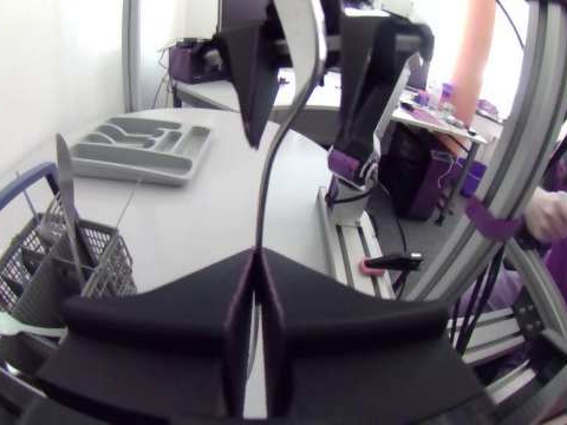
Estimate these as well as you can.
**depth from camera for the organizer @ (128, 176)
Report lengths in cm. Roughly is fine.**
about 51cm

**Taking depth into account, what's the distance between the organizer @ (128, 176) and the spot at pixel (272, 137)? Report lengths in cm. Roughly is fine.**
about 46cm

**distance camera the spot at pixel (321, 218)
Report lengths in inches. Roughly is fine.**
about 20in

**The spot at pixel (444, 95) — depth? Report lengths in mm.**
about 1756mm

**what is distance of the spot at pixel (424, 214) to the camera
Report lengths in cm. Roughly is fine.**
about 177cm

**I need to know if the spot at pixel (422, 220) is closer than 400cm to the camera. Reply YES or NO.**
YES

